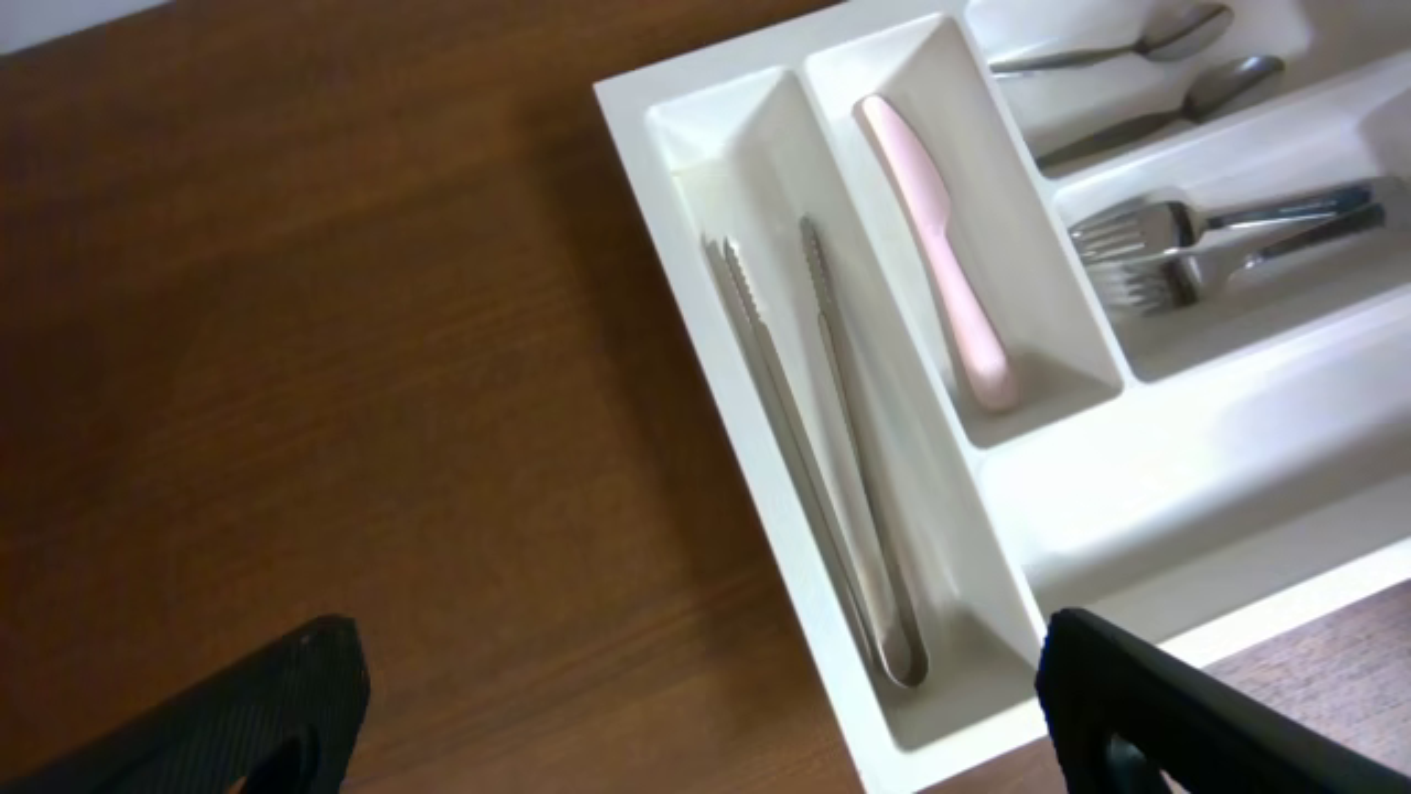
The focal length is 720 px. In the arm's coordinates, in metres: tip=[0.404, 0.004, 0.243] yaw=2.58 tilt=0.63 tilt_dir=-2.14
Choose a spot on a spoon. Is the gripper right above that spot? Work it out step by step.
Spoon: at (1222, 91)
Spot straight below the gripper: (697, 558)
Error right in the image ~ 0.276 m
Error up in the image ~ 0.247 m
Image right, in the arm's axes = (cos(yaw), sin(yaw)) = (cos(2.58), sin(2.58)) = (-0.846, 0.533)
Image up, in the arm's axes = (-sin(yaw), cos(yaw)) = (-0.533, -0.846)
Move = error right * image right + error up * image up = 0.276 * (-0.846, 0.533) + 0.247 * (-0.533, -0.846) = (-0.365, -0.062) m
Goal = tip + move = (0.404, 0.004) + (-0.365, -0.062) = (0.039, -0.058) m
Distance to move = sqrt((-0.365)**2 + (-0.062)**2) = 0.370 m
Lined up (within 0.02 m)? 0.370 >= 0.02, so no
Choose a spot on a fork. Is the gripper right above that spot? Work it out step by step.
Fork: at (1143, 232)
Spot straight below the gripper: (697, 558)
Error right in the image ~ 0.227 m
Error up in the image ~ 0.167 m
Image right, in the arm's axes = (cos(yaw), sin(yaw)) = (cos(2.58), sin(2.58)) = (-0.846, 0.533)
Image up, in the arm's axes = (-sin(yaw), cos(yaw)) = (-0.533, -0.846)
Move = error right * image right + error up * image up = 0.227 * (-0.846, 0.533) + 0.167 * (-0.533, -0.846) = (-0.281, -0.020) m
Goal = tip + move = (0.404, 0.004) + (-0.281, -0.020) = (0.123, -0.016) m
Distance to move = sqrt((-0.281)**2 + (-0.020)**2) = 0.282 m
Lined up (within 0.02 m)? 0.282 >= 0.02, so no
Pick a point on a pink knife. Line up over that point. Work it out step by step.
Pink knife: at (913, 175)
Spot straight below the gripper: (697, 558)
Error right in the image ~ 0.109 m
Error up in the image ~ 0.196 m
Image right, in the arm's axes = (cos(yaw), sin(yaw)) = (cos(2.58), sin(2.58)) = (-0.846, 0.533)
Image up, in the arm's axes = (-sin(yaw), cos(yaw)) = (-0.533, -0.846)
Move = error right * image right + error up * image up = 0.109 * (-0.846, 0.533) + 0.196 * (-0.533, -0.846) = (-0.197, -0.108) m
Goal = tip + move = (0.404, 0.004) + (-0.197, -0.108) = (0.207, -0.104) m
Distance to move = sqrt((-0.197)**2 + (-0.108)**2) = 0.225 m
Lined up already (within 0.02 m)? 0.225 >= 0.02, so no
